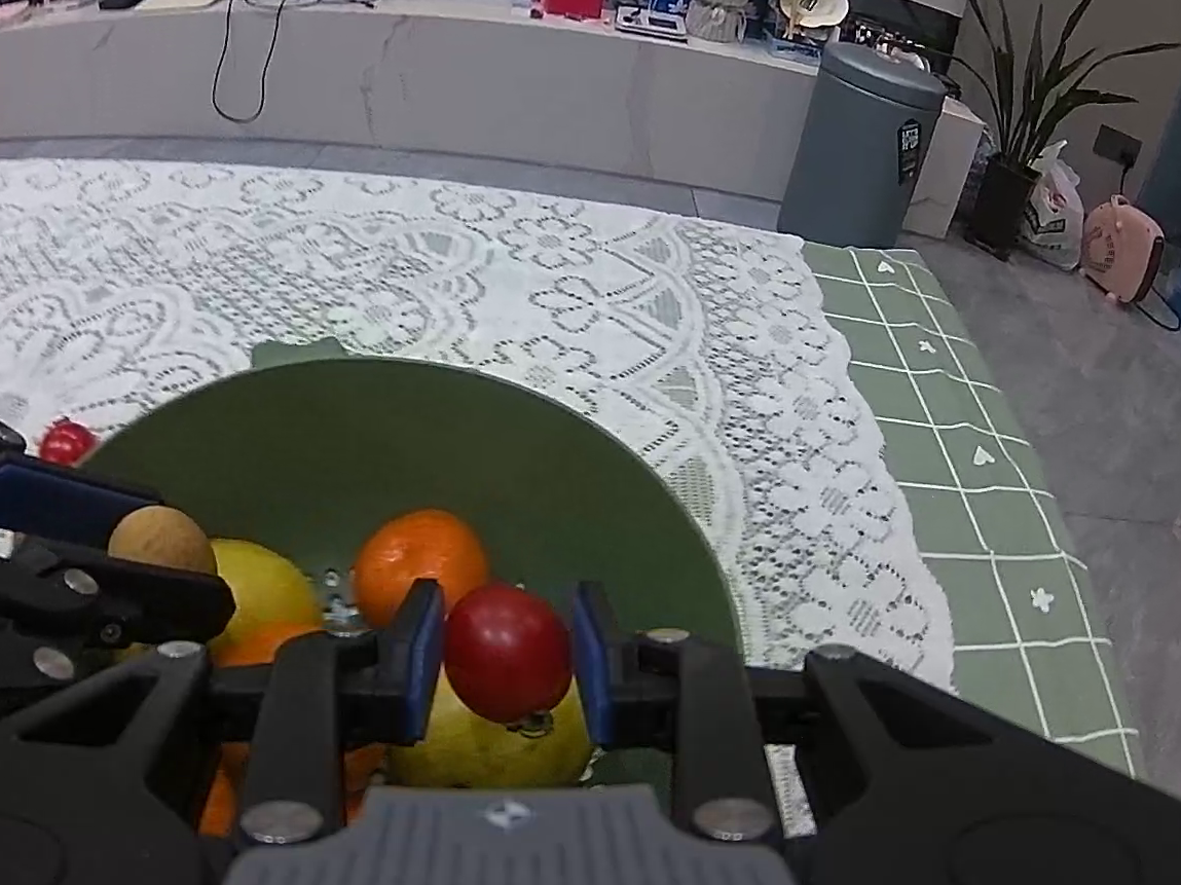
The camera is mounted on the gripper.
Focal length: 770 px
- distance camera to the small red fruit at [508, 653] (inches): 5.5
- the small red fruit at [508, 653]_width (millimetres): 28
